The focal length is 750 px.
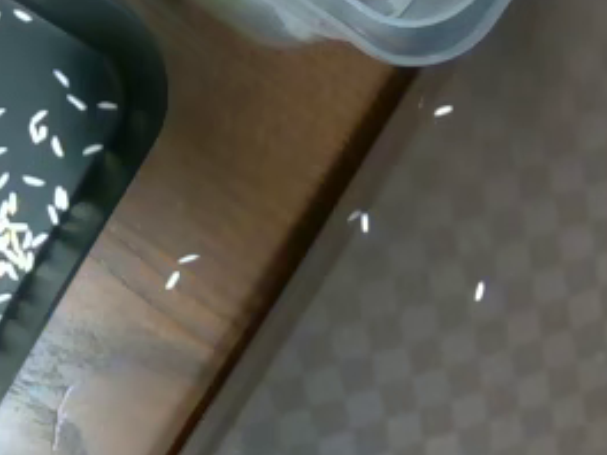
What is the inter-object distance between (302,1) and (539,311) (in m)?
0.172

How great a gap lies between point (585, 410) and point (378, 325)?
90mm

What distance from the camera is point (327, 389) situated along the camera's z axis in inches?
10.16

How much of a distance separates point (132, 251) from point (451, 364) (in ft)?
0.391

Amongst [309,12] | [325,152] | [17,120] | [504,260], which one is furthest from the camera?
[504,260]

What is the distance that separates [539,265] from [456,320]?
36 millimetres

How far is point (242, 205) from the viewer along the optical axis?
0.243 meters

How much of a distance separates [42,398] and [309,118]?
12.5cm

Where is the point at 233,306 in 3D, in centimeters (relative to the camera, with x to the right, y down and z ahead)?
(-2.4, 2.6, 24.6)

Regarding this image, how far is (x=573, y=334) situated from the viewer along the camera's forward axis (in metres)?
0.282

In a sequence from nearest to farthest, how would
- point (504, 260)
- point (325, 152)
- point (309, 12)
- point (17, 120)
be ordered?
point (309, 12)
point (17, 120)
point (325, 152)
point (504, 260)

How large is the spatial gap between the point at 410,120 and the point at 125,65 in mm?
95

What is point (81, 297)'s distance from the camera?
0.232m

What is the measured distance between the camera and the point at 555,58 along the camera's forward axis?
26.6cm

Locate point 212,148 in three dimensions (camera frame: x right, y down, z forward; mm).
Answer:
(-29, -25, 237)

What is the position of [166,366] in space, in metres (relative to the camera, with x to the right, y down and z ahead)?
(-0.046, 0.046, 0.243)

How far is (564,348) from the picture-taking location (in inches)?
11.08

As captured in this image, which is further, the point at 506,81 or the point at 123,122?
the point at 506,81

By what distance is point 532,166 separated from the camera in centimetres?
26.8

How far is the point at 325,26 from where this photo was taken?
0.501ft

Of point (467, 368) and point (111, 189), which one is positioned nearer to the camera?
point (111, 189)

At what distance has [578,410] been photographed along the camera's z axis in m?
0.286

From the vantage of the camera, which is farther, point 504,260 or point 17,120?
point 504,260
